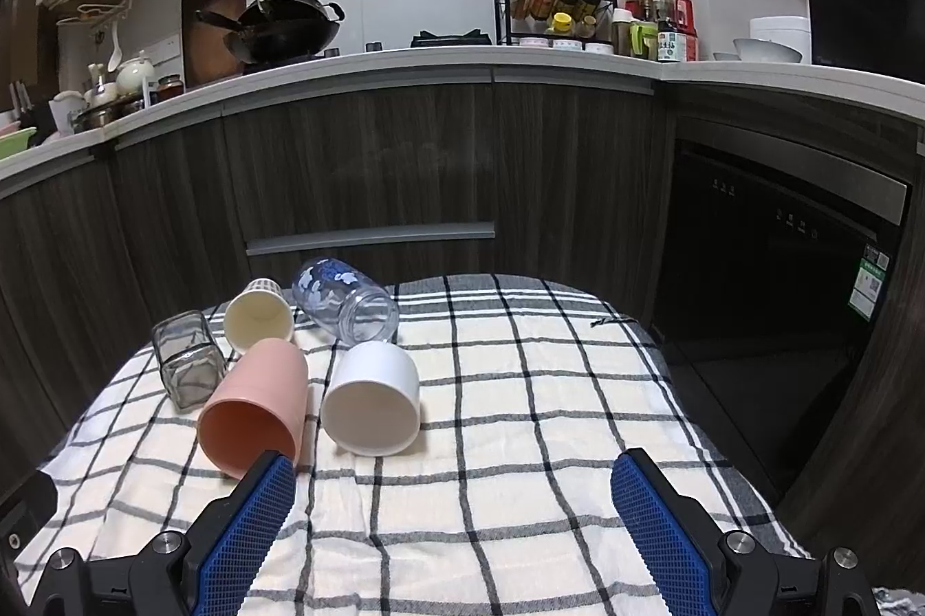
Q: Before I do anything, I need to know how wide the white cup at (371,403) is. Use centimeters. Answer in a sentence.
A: A gripper closing on the white cup at (371,403) needs an opening of about 6.2 cm.
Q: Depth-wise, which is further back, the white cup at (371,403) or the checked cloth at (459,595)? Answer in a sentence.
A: Between the checked cloth at (459,595) and the white cup at (371,403), the one that lies farther from the camera is the white cup.
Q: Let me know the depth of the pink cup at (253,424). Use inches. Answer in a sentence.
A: The pink cup at (253,424) sits 11.0 in from the camera.
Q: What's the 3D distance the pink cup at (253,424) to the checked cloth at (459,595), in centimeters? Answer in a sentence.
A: The pink cup at (253,424) and the checked cloth at (459,595) are 18.5 cm apart.
